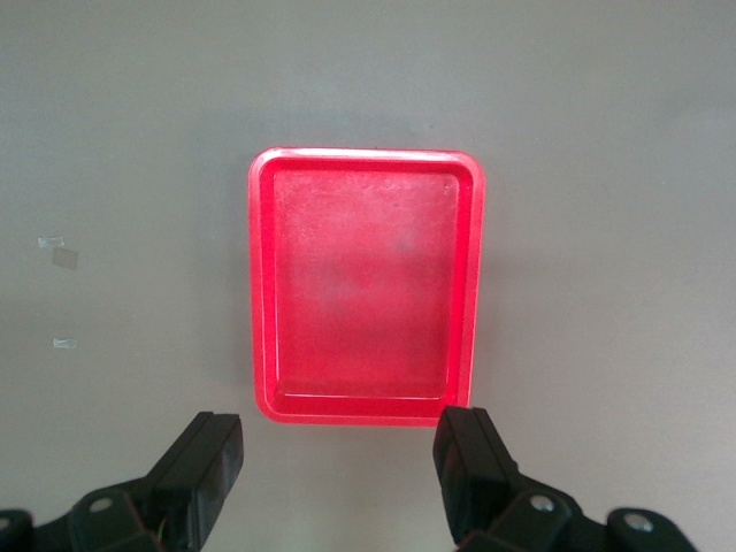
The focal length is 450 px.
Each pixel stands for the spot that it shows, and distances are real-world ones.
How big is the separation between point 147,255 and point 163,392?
0.596ft

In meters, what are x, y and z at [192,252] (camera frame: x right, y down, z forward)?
(-0.218, -0.031, 0.543)

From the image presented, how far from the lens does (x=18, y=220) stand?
0.54 meters

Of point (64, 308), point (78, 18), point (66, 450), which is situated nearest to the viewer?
point (78, 18)

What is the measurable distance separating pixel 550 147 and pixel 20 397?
2.442 ft

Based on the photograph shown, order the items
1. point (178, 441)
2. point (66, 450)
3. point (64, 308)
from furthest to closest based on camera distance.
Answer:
1. point (66, 450)
2. point (64, 308)
3. point (178, 441)

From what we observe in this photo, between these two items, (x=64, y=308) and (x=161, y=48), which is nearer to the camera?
(x=161, y=48)

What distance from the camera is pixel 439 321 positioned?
1.821 feet

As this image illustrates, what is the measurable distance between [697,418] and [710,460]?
0.220 ft

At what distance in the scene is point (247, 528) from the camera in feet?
2.03

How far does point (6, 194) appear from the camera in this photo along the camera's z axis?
0.53m

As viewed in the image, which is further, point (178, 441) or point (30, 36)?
point (30, 36)

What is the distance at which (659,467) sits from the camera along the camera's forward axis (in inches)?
23.38

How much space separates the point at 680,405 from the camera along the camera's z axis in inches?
22.63

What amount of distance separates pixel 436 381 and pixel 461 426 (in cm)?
39.9

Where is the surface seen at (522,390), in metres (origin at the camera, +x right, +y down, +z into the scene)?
(0.196, 0.146, 0.573)

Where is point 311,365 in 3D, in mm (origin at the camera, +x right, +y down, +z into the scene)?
(-76, 112, 569)

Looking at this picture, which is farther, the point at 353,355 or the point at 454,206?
the point at 353,355

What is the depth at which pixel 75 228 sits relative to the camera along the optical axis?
53.9 centimetres

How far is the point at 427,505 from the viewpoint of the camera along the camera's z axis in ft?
2.00

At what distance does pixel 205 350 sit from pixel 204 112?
0.29 m

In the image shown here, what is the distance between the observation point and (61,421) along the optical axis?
1.941 feet

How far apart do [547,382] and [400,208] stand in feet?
0.96
